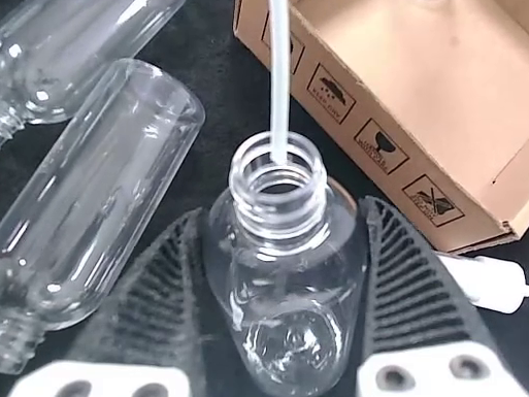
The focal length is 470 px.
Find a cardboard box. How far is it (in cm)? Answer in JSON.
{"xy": [467, 106], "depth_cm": 25.4}
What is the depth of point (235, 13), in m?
0.22
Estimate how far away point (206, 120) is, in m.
0.22
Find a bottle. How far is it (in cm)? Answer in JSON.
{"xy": [60, 246], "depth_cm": 16.0}
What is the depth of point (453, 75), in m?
0.26
